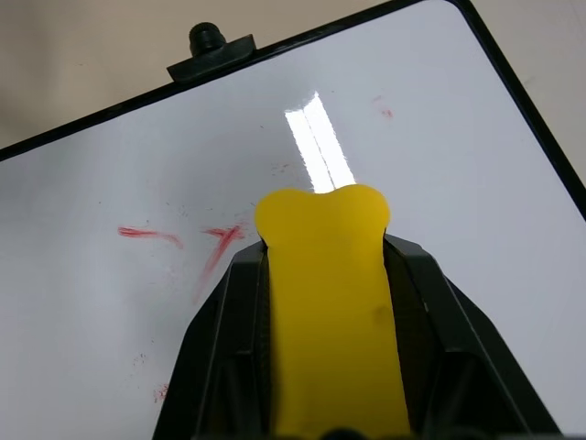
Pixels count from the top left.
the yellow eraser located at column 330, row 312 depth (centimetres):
8.2
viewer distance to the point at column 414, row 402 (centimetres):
7.0
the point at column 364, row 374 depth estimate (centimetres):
7.5
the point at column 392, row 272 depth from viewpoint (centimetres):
8.6
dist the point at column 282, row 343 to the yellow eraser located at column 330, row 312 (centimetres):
1.3
